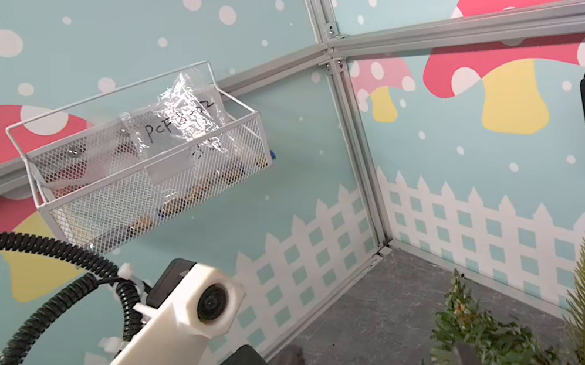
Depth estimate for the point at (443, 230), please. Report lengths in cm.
The point at (443, 230) sits about 76.3 centimeters away.
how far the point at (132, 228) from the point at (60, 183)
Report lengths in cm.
Roughly 11.3 centimeters.
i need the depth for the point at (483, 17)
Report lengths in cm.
Looks like 45.5 centimeters.
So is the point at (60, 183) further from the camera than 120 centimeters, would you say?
No.
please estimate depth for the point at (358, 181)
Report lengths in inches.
Its depth is about 35.0 inches.
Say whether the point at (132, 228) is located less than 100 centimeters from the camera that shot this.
Yes.
